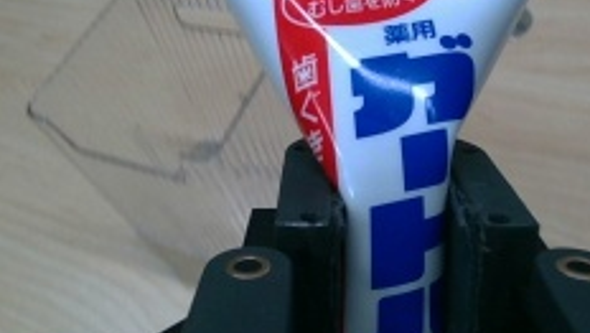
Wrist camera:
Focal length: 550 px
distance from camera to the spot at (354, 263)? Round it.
About 8 cm
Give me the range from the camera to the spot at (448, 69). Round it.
About 8 cm
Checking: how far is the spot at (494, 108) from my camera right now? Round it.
About 34 cm
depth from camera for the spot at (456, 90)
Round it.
About 8 cm
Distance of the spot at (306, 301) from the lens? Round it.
About 8 cm
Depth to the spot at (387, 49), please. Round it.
About 8 cm
